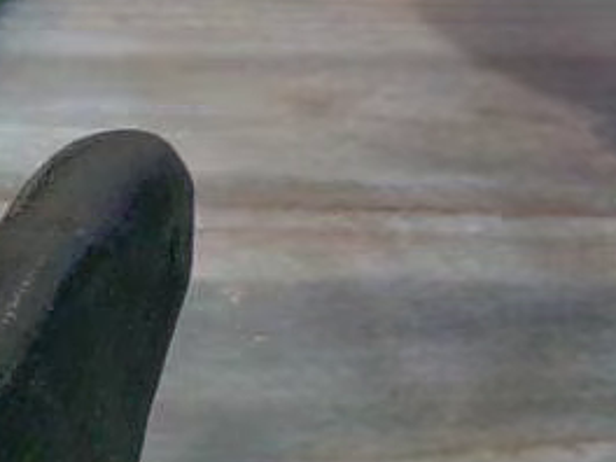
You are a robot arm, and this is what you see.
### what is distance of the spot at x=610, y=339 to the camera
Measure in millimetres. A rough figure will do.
About 164 mm from the camera.

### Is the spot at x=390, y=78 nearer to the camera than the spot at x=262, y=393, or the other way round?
The spot at x=262, y=393, I think.

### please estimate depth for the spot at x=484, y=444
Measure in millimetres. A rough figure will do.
148 mm.

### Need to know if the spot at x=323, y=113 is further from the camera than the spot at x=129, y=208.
yes

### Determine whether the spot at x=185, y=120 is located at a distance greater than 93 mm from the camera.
yes

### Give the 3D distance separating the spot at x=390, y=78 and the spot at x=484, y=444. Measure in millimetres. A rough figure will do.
Around 107 mm, point to point.

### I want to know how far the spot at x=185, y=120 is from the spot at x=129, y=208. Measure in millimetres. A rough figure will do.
Close to 127 mm.

